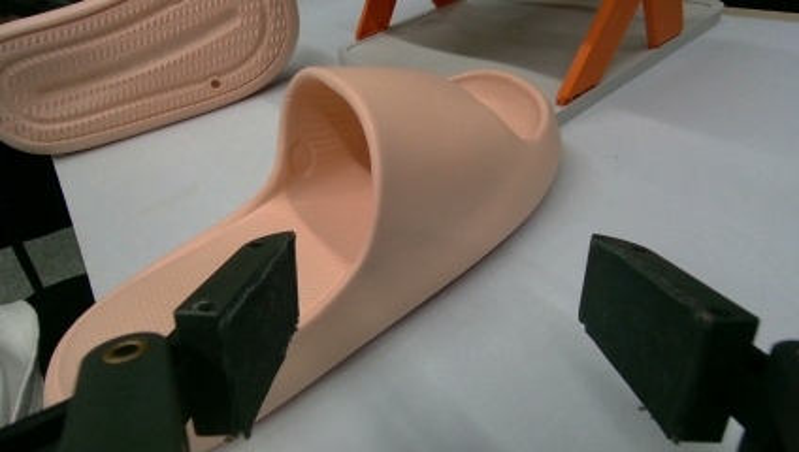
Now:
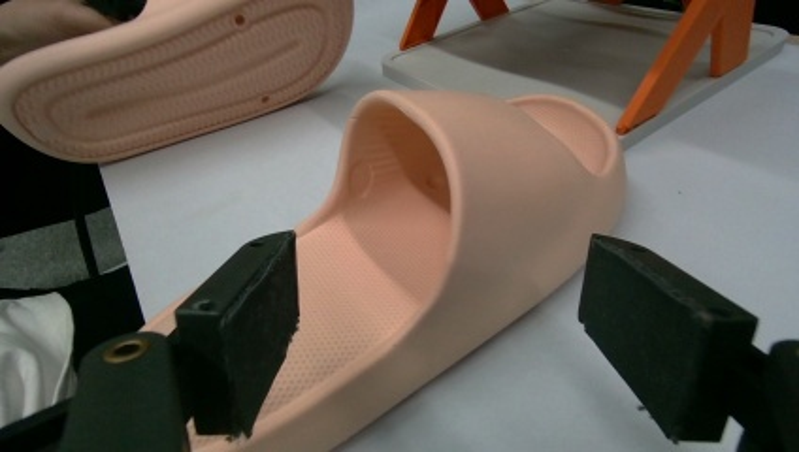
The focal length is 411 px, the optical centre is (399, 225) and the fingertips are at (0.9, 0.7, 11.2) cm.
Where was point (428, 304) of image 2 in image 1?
[357, 264]
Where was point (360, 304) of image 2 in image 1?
[299, 273]
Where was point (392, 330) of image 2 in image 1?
[326, 293]
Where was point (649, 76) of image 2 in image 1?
[583, 47]
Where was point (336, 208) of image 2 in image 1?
[278, 187]
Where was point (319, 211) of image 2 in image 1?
[261, 191]
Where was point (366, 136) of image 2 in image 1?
[304, 115]
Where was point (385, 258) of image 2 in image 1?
[326, 231]
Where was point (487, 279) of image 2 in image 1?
[416, 240]
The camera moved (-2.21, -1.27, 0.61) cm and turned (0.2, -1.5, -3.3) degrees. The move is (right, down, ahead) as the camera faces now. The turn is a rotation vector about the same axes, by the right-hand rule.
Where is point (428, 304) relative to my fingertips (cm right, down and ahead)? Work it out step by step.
In image 1: (357, 264)
Lens distortion: small
With the camera's turn undone = (357, 264) rotated by (-0.2, 1.5, 3.3) degrees = (366, 263)
Parallax in x = 366 - 428 = -62 px
Pixels from centre = 366 - 399 = -33 px
Depth = (focal length * move right - pixels from centre * move ahead) / parallax = (411 * (-2.21) - (-33) * 0.61) / (-62) = (-908.31 - (-20.13)) / (-62) = -888.18 / (-62) = 14.3 cm
Right of the camera = (x - centre x) * depth / focal length = (428 - 399) * 14.3 / 411 = 1.0 cm
Down from the camera = (y - centre y) * depth / focal length = (304 - 225) * 14.3 / 411 = 2.7 cm
From the fingertips = (right, down, depth) - fingertips = (1.0, 2.7, 14.3) - (0.9, 0.7, 11.2) = (0.1, 2.0, 3.1) cm
If I closed now, would that point be between the fingertips? no
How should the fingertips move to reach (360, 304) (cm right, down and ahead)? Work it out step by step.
In image 1: (299, 273)
Lens distortion: small
With the camera's turn undone = (299, 273) rotated by (-0.2, 1.5, 3.3) degrees = (308, 269)
Parallax in x = 308 - 360 = -52 px
Pixels from centre = 308 - 399 = -91 px
Depth = (focal length * move right - pixels from centre * move ahead) / parallax = (411 * (-2.21) - (-91) * 0.61) / (-52) = (-908.31 - (-55.51)) / (-52) = -852.8 / (-52) = 16.4 cm
Right of the camera = (x - centre x) * depth / focal length = (360 - 399) * 16.4 / 411 = -1.6 cm
Down from the camera = (y - centre y) * depth / focal length = (304 - 225) * 16.4 / 411 = 3.2 cm
From the fingertips = (right, down, depth) - fingertips = (-1.6, 3.2, 16.4) - (0.9, 0.7, 11.2) = (-2.5, 2.5, 5.2) cm
If I closed now, would that point be between the fingertips? no
